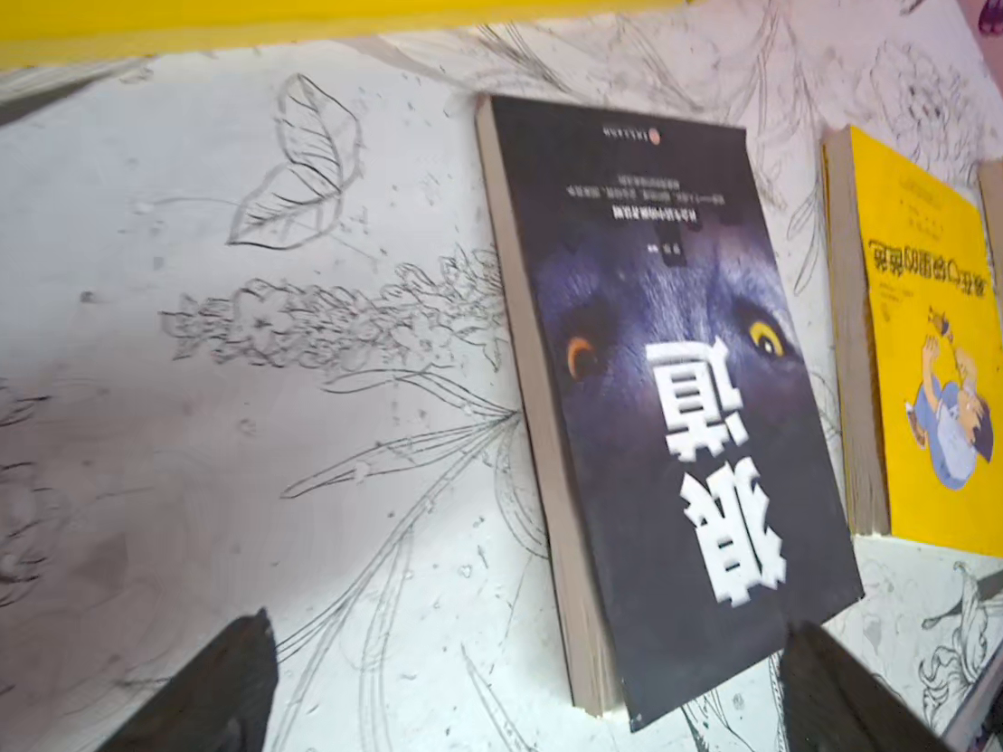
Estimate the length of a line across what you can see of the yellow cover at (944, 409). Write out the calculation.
True size ≈ 20.9 cm
Edge pixels: (908, 161), (965, 550)
Size in pixels = √((965 − 908)² + (550 − 161)²) = 393 px
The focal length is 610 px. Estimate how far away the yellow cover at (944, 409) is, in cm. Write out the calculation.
Distance = focal length × true size / size in pixels = 610 × 20.9 / 393 = 32.4 cm
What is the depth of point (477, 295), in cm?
23.3
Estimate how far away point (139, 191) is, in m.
0.187
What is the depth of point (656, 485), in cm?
22.2
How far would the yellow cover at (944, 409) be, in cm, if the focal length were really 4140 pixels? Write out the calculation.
Distance = focal length × true size / size in pixels = 4140 × 20.9 / 393 = 220.2 cm
